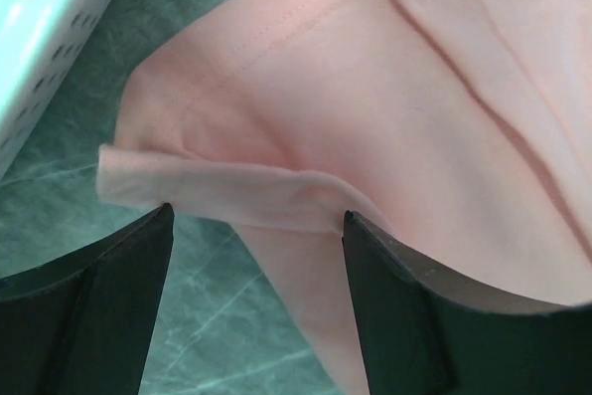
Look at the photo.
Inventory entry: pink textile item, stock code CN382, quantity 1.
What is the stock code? The stock code is CN382.
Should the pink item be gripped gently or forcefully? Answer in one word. Gently
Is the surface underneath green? Yes, the surface underneath is green.
Lateral shift needed to align the end effector with the shirt at x=254, y=195 in millimetres? Count right as positive. -2
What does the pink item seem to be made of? It seems to be made of soft fabric.
